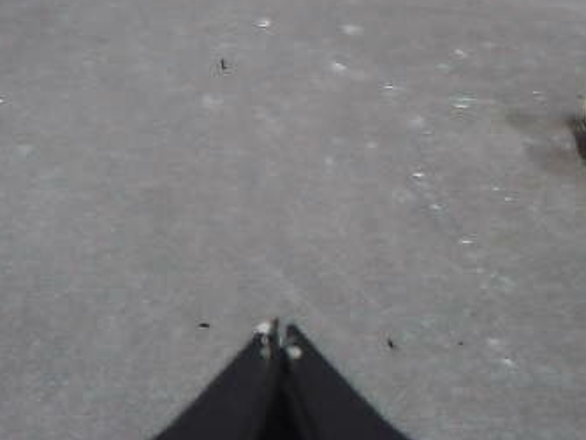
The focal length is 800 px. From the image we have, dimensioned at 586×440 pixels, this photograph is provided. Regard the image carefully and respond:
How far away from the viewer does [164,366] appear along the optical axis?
287mm

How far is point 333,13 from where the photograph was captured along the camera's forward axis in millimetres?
607

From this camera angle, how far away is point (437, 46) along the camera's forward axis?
0.572 meters

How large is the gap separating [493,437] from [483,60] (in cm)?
34.4

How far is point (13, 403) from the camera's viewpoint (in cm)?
26.5

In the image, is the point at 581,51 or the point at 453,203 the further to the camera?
the point at 581,51

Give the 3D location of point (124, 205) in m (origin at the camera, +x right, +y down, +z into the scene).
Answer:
(-0.078, -0.007, 0.366)

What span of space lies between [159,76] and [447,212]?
0.199 meters

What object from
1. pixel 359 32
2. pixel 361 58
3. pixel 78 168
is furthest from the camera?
pixel 359 32

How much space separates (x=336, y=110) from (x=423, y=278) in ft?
0.514

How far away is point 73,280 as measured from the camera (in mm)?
319

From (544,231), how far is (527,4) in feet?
1.145

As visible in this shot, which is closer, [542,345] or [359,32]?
[542,345]

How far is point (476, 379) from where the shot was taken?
30.0 centimetres

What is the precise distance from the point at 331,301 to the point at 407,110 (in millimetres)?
193

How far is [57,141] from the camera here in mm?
406

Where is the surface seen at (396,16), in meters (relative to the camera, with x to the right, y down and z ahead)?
(0.080, -0.158, 0.615)

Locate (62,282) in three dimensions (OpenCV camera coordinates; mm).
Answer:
(-92, 25, 317)

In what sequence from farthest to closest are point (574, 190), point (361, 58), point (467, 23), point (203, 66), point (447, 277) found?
point (467, 23)
point (361, 58)
point (203, 66)
point (574, 190)
point (447, 277)

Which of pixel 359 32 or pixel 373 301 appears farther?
pixel 359 32

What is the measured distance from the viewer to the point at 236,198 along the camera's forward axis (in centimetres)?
38.1

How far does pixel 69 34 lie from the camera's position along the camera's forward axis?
1.697ft

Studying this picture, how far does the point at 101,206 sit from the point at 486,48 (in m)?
0.337
